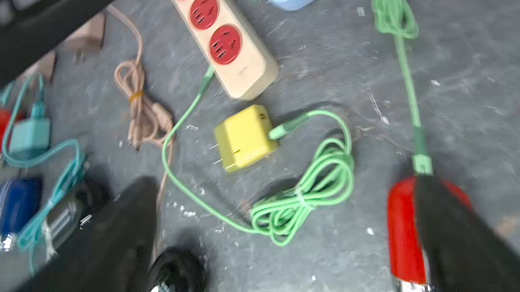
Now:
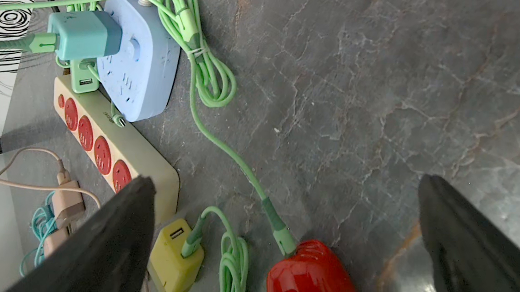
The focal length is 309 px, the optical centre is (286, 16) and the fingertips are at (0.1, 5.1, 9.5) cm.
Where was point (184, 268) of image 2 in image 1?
[269, 147]
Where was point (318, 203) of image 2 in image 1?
[454, 154]
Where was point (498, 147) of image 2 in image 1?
out of view
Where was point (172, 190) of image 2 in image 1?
[270, 78]
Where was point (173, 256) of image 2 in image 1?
[261, 133]
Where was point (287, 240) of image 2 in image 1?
[428, 167]
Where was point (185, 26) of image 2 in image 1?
out of view
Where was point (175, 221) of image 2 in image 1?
[261, 106]
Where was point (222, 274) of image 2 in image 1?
[316, 170]
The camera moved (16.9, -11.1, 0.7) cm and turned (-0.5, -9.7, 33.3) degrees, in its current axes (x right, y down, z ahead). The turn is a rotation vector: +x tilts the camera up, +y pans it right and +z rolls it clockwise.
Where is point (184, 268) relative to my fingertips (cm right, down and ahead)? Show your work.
Match in image 1: (269, 147)
Lens distortion: small
Without the rotation = (269, 147) rotated by (0.5, 9.7, -33.3) degrees = (394, 120)
Shift in x = 394 - 184 = 210 px
Pixels from centre = 394 - 286 = 108 px
Depth = (focal length * move right - pixels from centre * move ahead) / shift = (309 * 16.9 - 108 * 0.7) / 210 = (5222.1 - 75.6) / 210 = 5146.5 / 210 = 24.5 cm
Right of the camera: about -8.1 cm
Down from the camera: about 18.8 cm
From the fingertips = (right, down, depth) - fingertips = (-8.1, 18.8, 24.5) - (0.1, 5.1, 9.5) = (-8.2, 13.7, 15.0) cm
Between the fingers? no
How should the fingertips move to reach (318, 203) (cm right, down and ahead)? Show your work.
Match in image 1: (454, 154)
Lens distortion: small
Without the rotation = (454, 154) rotated by (0.5, 9.7, -33.3) degrees = (584, 23)
Shift in x = 584 - 318 = 266 px
Pixels from centre = 584 - 286 = 298 px
Depth = (focal length * move right - pixels from centre * move ahead) / shift = (309 * 16.9 - 298 * 0.7) / 266 = (5222.1 - 208.6) / 266 = 5013.5 / 266 = 18.8 cm
Right of the camera: about 2.0 cm
Down from the camera: about 10.7 cm
From the fingertips = (right, down, depth) - fingertips = (2.0, 10.7, 18.8) - (0.1, 5.1, 9.5) = (1.9, 5.6, 9.3) cm
Between the fingers? no
